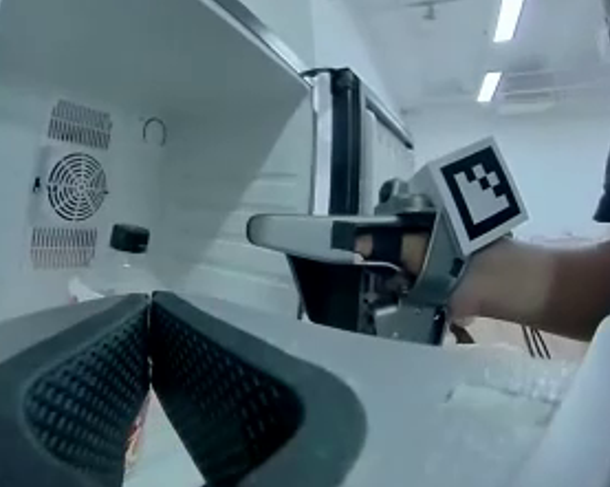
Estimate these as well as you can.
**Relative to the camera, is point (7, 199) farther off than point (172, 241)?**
no

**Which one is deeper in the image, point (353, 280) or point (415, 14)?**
Point (415, 14) sits farther back.

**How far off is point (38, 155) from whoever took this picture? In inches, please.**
Point (38, 155) sits about 10.4 inches away.

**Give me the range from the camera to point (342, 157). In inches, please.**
Somewhere near 16.4 inches.

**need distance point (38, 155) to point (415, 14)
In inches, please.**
Close to 145.9 inches.

